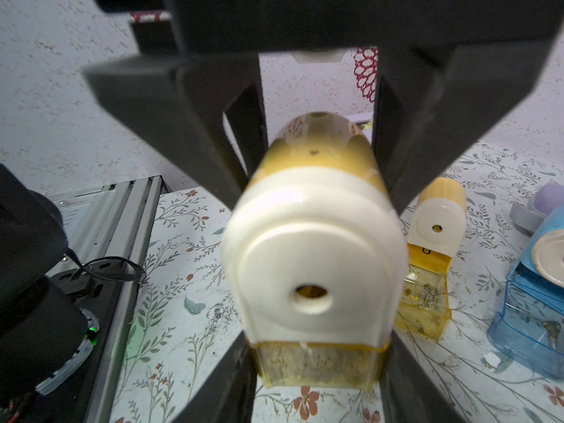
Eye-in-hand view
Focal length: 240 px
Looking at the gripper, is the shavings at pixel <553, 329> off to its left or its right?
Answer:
right
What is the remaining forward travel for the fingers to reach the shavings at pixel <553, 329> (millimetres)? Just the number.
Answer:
83
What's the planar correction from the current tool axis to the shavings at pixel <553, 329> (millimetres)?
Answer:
209 to the right, 97 down
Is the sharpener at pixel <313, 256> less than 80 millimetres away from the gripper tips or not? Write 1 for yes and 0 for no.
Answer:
1
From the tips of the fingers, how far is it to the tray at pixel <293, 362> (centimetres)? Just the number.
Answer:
1.9
